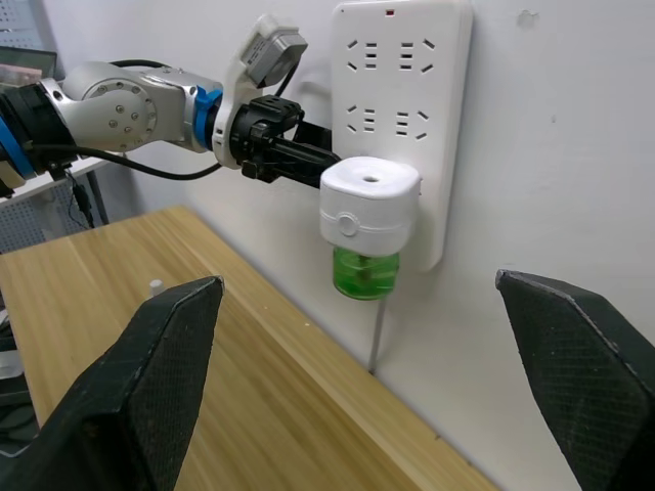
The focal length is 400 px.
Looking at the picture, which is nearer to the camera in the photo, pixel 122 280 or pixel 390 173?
pixel 390 173

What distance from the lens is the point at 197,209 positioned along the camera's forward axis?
0.685 meters

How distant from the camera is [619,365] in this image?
0.203ft

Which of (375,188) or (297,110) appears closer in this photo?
(375,188)

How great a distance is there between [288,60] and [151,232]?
1.440ft

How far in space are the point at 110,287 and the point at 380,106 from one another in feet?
1.434

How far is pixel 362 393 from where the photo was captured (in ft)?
1.368

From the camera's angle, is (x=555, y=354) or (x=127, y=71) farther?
(x=127, y=71)

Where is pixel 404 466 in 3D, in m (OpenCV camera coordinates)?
(0.068, 0.200, 0.357)

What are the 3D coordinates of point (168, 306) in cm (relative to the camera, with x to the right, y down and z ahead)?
(-3.1, 1.2, 7.6)

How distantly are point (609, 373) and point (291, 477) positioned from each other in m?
0.345

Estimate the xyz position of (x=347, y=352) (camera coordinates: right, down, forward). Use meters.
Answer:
(0.022, 0.127, 0.468)

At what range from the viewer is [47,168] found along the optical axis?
28.0 cm

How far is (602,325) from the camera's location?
0.068 m

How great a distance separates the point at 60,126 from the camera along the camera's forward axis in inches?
10.62

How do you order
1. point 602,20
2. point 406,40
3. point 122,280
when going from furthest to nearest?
point 122,280 > point 406,40 > point 602,20

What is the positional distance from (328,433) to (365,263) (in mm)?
220

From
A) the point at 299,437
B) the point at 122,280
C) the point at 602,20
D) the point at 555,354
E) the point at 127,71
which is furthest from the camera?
the point at 122,280

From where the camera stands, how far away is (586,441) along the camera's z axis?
0.069 m

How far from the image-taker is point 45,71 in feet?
3.052

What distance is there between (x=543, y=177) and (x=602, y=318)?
189 mm

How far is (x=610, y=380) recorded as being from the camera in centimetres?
6.4

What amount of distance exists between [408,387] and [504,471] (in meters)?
0.110
